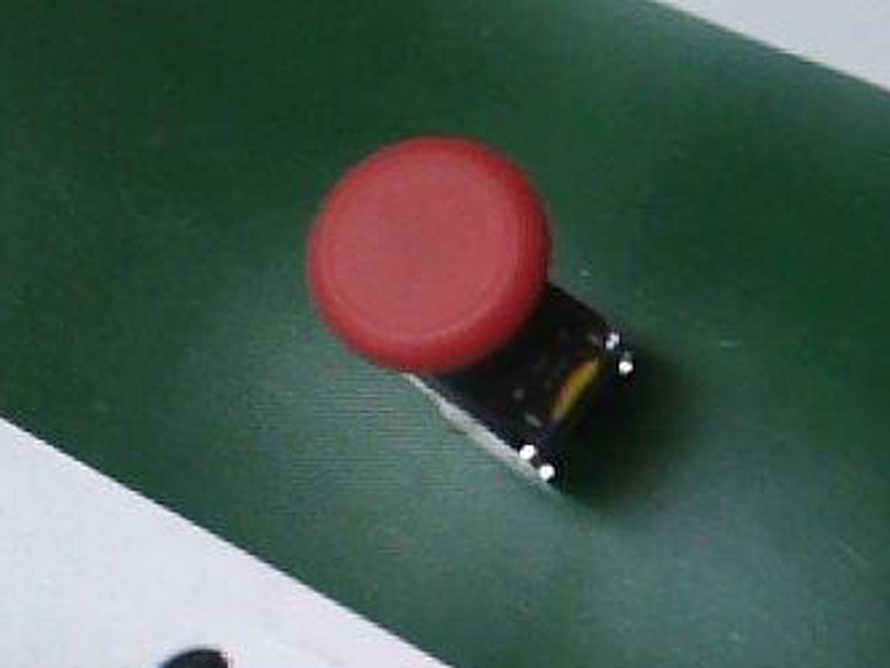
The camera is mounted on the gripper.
[request] Does the red dome-capped push button measure less than 20 millimeters from side to side?
[reply] no
